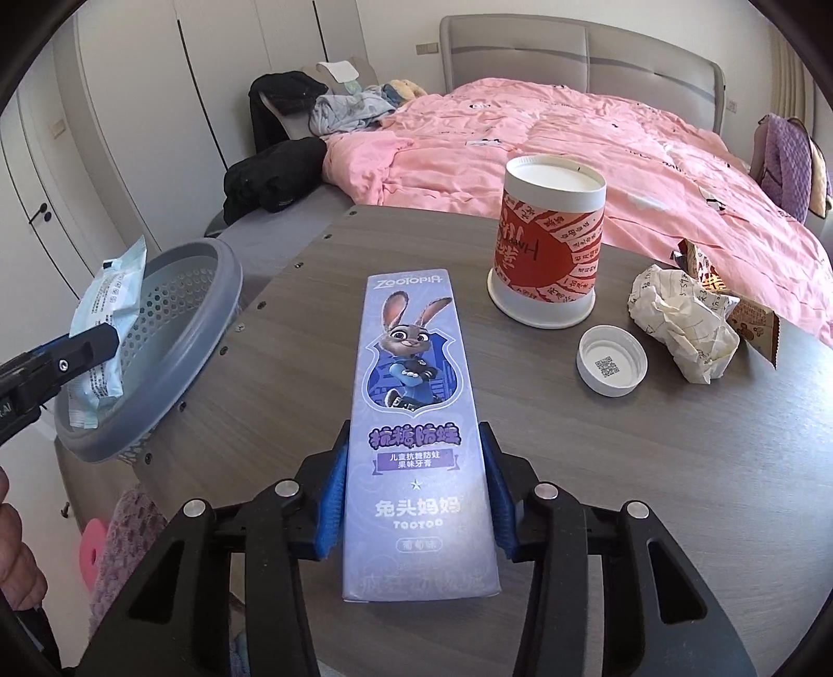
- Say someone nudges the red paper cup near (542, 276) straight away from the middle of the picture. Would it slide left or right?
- right
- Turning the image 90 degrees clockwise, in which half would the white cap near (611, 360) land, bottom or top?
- bottom
